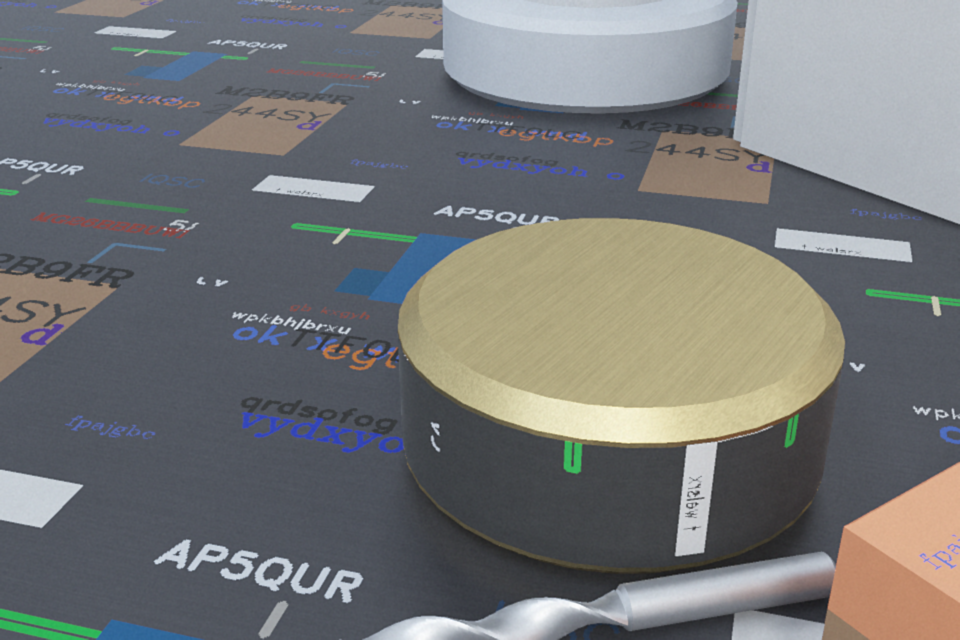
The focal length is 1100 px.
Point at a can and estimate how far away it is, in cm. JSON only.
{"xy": [617, 393], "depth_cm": 18.1}
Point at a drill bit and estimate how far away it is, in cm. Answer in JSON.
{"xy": [641, 603], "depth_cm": 17.8}
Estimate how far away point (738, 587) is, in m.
0.18
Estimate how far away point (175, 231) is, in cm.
32.5
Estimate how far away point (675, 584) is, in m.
0.18
